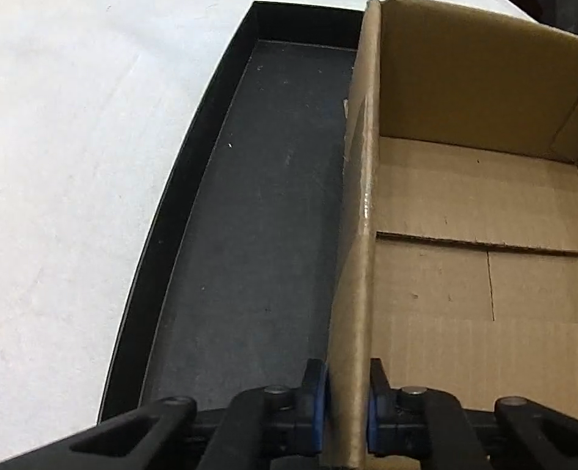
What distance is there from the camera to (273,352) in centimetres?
20.7

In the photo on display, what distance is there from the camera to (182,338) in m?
0.21

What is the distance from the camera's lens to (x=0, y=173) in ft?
0.85

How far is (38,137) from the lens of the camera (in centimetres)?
27.3

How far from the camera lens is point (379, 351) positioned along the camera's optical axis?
0.20 meters

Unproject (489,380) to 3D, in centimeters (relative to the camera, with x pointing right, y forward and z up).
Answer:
(9.2, 18.7, -6.7)

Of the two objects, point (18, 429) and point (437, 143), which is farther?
point (437, 143)

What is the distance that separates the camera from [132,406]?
0.19 meters

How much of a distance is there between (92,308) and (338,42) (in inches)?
9.51

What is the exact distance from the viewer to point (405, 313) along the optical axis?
210 millimetres

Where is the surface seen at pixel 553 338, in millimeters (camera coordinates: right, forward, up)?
(133, 198, -52)

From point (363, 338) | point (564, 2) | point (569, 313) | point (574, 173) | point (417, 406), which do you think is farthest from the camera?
point (564, 2)

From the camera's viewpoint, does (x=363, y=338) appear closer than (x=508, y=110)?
Yes

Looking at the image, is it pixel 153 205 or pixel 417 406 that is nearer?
pixel 417 406

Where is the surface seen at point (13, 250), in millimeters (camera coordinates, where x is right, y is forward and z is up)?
(-162, 230, -6)

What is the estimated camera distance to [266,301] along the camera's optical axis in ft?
0.72

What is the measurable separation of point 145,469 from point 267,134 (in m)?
0.23

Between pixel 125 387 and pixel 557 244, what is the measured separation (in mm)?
235

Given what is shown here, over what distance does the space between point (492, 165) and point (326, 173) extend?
99mm

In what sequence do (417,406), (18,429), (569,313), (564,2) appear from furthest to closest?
(564,2)
(569,313)
(18,429)
(417,406)

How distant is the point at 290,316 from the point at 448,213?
10.1 cm

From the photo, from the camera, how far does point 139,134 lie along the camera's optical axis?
27.1cm

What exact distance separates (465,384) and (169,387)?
0.14 meters
